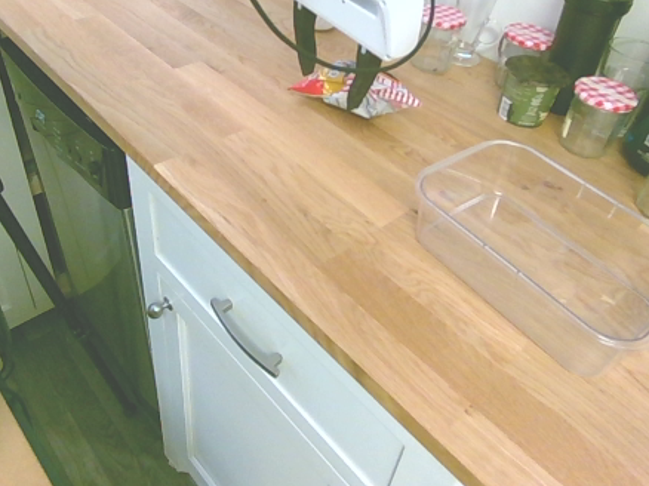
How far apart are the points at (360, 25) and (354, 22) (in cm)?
0.9
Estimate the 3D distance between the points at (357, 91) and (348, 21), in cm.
8.3
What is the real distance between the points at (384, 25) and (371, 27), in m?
0.023
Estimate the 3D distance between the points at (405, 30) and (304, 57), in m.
0.173
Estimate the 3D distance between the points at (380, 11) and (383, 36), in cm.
2.4
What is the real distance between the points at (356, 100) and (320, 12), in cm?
10.4
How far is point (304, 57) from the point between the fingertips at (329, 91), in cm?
5.1
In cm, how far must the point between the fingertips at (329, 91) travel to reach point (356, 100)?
5.4
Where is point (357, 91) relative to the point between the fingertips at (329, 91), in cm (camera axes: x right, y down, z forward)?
3.0, 0.7, -5.6
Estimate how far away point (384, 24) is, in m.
0.549
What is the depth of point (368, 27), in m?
0.573
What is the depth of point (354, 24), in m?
0.587
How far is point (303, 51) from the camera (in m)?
0.691
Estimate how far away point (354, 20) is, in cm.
58.5
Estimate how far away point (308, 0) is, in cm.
63.2
